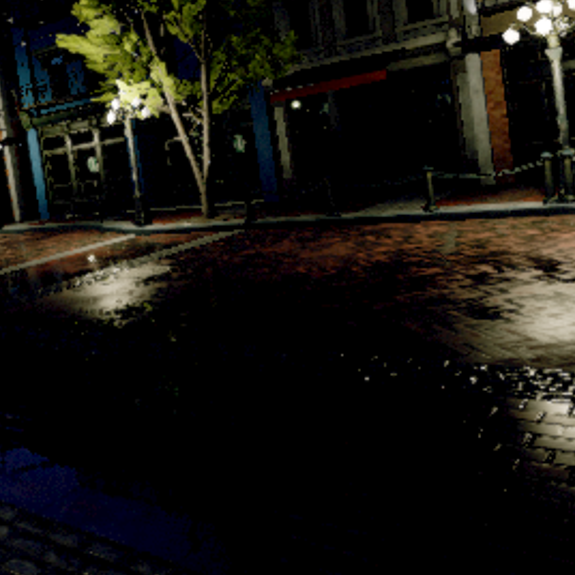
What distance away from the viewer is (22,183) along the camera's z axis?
86.4 ft

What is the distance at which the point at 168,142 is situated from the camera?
895 inches

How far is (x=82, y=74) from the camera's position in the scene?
2273 centimetres

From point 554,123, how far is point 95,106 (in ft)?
45.0

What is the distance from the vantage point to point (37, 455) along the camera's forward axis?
470cm

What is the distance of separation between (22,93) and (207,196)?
37.7 ft

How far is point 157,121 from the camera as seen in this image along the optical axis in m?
21.5

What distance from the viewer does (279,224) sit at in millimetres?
15038

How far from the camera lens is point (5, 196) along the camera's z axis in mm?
26777

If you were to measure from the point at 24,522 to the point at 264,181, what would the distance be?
16758mm

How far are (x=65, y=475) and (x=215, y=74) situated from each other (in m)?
15.0

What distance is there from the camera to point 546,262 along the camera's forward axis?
912 centimetres

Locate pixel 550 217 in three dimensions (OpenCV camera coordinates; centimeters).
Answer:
(411, -126, 1238)

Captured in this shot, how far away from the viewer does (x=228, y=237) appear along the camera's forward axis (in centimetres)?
1476

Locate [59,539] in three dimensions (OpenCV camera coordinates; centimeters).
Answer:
(-123, 132, 369)

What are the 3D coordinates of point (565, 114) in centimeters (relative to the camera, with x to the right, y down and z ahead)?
(457, -305, 1275)
